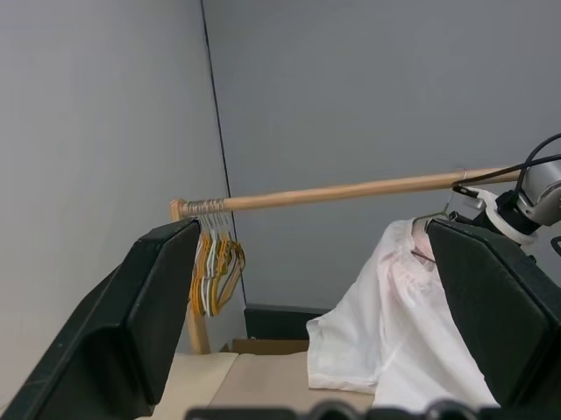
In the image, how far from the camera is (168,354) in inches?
3.13

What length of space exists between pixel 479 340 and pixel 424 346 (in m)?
0.463

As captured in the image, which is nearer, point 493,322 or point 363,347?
point 493,322

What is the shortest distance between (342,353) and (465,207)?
30.8cm

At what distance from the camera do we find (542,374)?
2.47 inches

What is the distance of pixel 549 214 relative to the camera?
1.173 feet

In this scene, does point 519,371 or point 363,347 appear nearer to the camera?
point 519,371

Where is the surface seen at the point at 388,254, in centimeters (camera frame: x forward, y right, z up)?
(57.1, 18.9, -7.2)

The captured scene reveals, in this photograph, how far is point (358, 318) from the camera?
588 mm

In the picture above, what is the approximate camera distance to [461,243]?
8.8cm

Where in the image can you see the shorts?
[385,324]

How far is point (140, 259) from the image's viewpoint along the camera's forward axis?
0.074 m

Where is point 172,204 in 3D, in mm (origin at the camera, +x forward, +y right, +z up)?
(719, -214, 14)

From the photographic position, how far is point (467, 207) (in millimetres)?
449

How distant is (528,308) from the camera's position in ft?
0.209

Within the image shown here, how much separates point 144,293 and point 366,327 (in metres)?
0.554

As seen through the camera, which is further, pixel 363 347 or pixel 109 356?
pixel 363 347

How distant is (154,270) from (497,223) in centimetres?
41.8
